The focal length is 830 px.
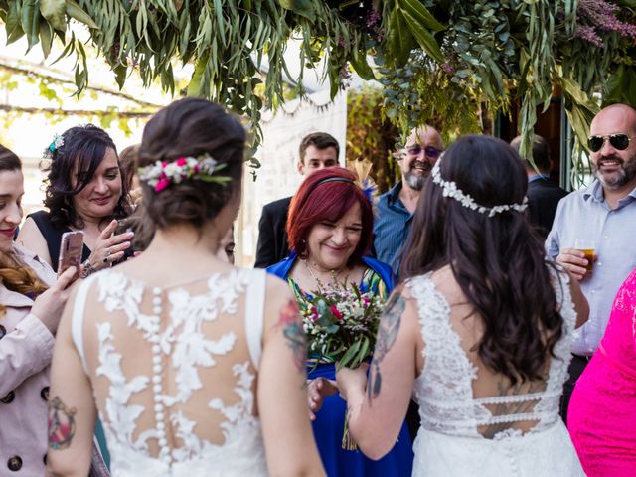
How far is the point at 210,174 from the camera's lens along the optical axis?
1.87m

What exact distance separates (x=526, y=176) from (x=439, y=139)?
11.3 ft

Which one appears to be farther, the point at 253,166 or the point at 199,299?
the point at 253,166

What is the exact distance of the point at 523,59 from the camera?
382 centimetres

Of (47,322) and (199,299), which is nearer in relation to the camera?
(199,299)

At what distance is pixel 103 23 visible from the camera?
135 inches

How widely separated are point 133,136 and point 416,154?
543 centimetres

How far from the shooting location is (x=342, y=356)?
9.49 feet

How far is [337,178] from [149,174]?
1.94 m

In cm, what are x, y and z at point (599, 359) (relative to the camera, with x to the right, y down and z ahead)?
(105, 45, 311)

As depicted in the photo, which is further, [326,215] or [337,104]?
[337,104]

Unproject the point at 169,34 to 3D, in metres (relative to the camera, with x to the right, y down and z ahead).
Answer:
(-0.64, -0.88, 3.60)

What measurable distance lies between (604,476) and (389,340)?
4.34 ft

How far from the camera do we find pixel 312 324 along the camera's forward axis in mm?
2930

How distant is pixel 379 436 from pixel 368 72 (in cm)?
208

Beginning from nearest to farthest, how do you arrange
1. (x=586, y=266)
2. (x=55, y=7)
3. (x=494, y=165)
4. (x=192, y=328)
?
(x=192, y=328) < (x=494, y=165) < (x=55, y=7) < (x=586, y=266)

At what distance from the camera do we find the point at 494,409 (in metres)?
2.27

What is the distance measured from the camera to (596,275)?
13.6ft

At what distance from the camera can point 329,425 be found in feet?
10.8

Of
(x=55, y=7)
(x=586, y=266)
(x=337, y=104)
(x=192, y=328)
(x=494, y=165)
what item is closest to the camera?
(x=192, y=328)

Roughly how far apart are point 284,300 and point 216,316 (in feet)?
0.53

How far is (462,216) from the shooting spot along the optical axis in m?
2.23

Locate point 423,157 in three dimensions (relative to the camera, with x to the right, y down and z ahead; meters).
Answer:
(0.70, -0.54, 5.51)
